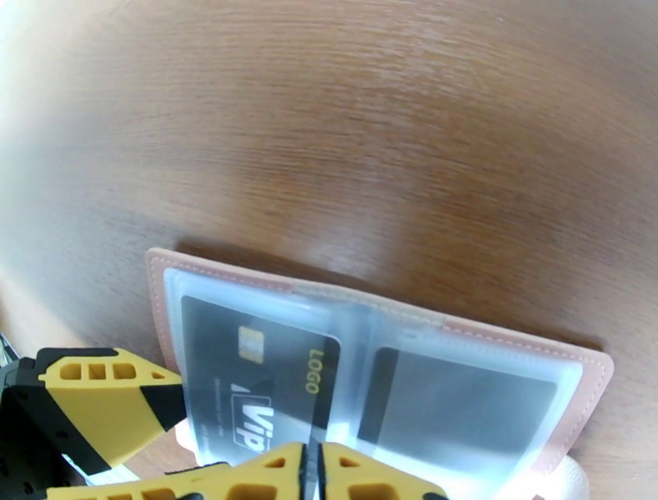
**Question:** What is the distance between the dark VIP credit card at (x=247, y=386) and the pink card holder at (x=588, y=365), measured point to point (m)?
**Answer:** Approximately 0.107 m.

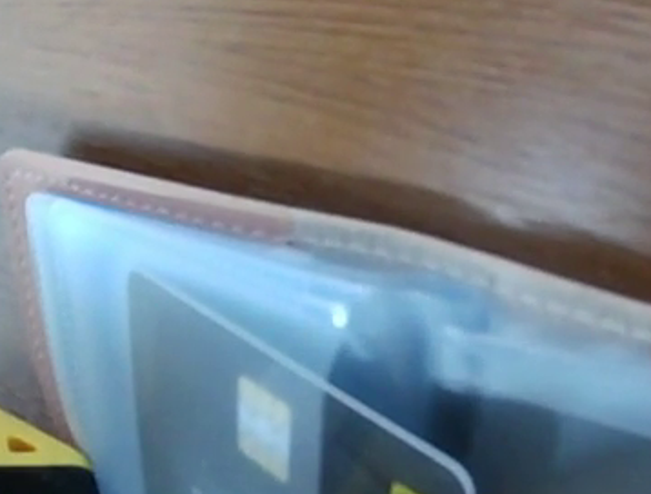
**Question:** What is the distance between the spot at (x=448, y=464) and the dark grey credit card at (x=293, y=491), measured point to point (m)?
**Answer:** Approximately 0.027 m.

